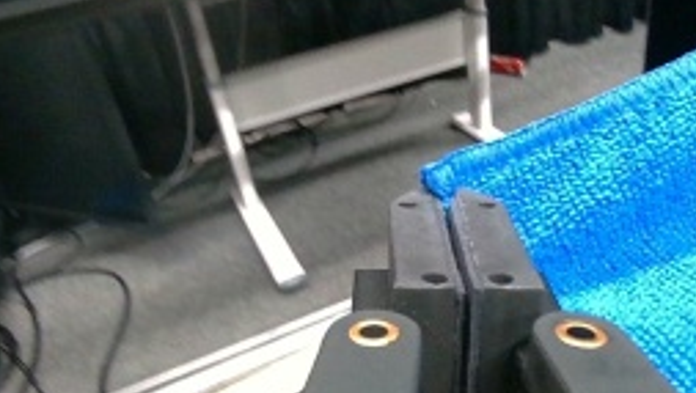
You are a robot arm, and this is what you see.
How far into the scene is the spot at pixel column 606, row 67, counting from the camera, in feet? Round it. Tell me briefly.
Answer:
Roughly 7 ft.
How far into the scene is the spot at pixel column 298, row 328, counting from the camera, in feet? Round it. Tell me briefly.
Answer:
Roughly 4 ft.
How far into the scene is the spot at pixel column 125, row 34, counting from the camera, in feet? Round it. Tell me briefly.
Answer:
Roughly 6 ft.
